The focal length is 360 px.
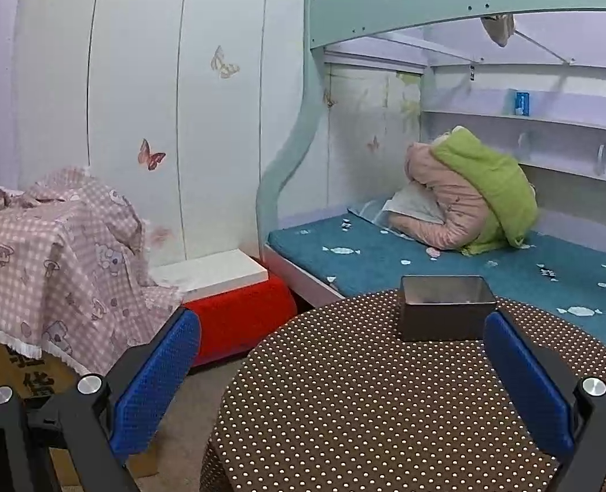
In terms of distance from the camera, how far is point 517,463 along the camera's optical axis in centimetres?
27.2

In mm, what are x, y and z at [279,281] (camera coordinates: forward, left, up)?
(1510, 101, -152)

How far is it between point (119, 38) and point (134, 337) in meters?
1.150

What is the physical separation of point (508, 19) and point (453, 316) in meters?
0.980

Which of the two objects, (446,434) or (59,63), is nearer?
(446,434)

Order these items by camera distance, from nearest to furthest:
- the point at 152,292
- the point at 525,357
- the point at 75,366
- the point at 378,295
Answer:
the point at 525,357 < the point at 378,295 < the point at 75,366 < the point at 152,292

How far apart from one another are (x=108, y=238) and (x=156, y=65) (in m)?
0.764

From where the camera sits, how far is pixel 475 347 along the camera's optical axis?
476mm

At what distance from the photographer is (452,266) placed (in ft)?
4.473

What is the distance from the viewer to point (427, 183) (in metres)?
1.584

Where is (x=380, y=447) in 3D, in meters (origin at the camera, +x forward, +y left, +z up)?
(0.335, -0.077, -0.221)

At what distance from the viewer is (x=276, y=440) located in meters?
0.352

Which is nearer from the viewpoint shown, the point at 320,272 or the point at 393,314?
the point at 393,314

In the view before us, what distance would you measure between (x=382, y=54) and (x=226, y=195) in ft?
3.826

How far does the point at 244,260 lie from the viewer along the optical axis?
1.587 m

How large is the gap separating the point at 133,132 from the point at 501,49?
192.1 centimetres

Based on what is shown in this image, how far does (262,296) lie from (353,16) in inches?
48.23

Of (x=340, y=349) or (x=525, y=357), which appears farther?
(x=340, y=349)

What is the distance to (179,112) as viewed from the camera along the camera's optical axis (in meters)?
1.383

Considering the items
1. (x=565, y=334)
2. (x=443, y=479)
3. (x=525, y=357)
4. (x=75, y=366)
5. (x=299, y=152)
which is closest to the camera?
(x=525, y=357)

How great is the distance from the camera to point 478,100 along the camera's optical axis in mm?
1752

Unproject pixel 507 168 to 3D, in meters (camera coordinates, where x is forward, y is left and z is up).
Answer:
(1.420, -0.940, 0.348)

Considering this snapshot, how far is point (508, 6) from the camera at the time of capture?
0.693 meters
